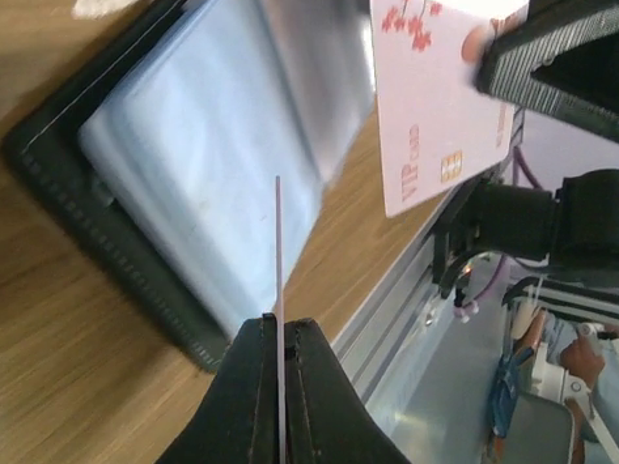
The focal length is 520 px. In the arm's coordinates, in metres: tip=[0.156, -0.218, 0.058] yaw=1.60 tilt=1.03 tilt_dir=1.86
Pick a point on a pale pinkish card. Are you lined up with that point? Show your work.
Pale pinkish card: at (439, 13)
Going straight down, the gripper lands at: (94, 284)
Offset right in the picture ≈ 0.073 m
Offset up in the picture ≈ 0.064 m
Picture right, in the arm's axes = (cos(yaw), sin(yaw)) = (cos(1.60), sin(1.60)) = (-0.029, 1.000)
Picture up, in the arm's axes = (-sin(yaw), cos(yaw)) = (-1.000, -0.029)
Move = offset right × picture right + offset up × picture up = 0.073 × (-0.029, 1.000) + 0.064 × (-1.000, -0.029) = (-0.066, 0.071) m
Target = tip + move = (0.156, -0.218) + (-0.066, 0.071) = (0.090, -0.147) m
Length of the move = √((-0.066)² + 0.071²) = 0.097 m
Lined up (within 0.02 m)? 0.097 ≥ 0.02, so no
